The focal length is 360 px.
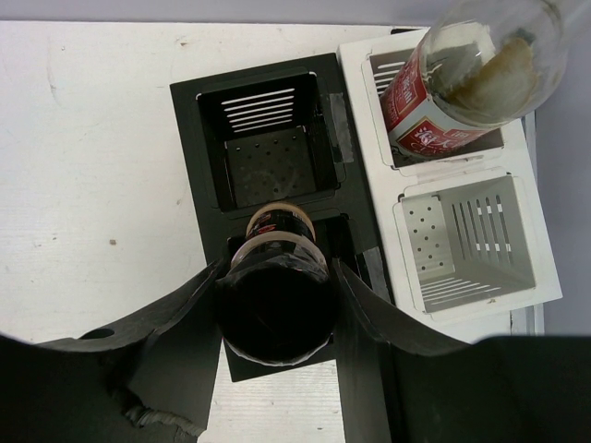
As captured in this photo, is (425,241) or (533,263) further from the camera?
(425,241)

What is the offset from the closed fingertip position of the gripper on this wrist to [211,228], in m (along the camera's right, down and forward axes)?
(-0.045, -0.016, 0.071)

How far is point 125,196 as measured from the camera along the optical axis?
34.6 centimetres

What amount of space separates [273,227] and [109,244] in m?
0.254

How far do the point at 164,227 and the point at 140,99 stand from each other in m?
0.128

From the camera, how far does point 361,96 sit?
0.744 ft

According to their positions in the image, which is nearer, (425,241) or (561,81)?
(425,241)

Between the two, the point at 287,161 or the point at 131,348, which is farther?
the point at 287,161

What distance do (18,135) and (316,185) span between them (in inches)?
11.43

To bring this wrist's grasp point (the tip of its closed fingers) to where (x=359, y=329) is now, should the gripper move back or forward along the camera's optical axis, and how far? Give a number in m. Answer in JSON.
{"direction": "back", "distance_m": 0.065}

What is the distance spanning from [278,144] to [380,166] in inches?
5.24

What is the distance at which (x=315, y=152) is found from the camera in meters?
0.298

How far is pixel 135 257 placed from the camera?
1.130 ft

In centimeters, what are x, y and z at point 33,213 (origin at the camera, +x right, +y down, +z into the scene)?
(-25.1, -1.3, 34.2)

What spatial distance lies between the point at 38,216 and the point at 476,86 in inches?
14.91

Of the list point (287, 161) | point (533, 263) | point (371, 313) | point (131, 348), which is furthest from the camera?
point (287, 161)

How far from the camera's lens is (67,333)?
34.0 cm

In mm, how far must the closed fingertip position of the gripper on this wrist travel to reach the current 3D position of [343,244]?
94

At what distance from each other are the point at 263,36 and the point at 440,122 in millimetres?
241

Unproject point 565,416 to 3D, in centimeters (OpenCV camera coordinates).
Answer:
(2.2, 1.6, 2.9)

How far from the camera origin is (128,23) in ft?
1.156

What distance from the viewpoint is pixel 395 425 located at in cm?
6.3

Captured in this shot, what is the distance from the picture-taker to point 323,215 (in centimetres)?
22.3

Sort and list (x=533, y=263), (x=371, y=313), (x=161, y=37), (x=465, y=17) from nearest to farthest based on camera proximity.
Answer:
(x=371, y=313) < (x=465, y=17) < (x=533, y=263) < (x=161, y=37)

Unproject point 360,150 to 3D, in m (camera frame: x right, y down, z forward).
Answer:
(0.041, -0.048, 0.230)

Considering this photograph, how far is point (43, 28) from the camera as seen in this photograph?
349mm

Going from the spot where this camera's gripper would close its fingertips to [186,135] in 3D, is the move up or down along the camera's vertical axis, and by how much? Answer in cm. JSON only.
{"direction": "up", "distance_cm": 7.3}
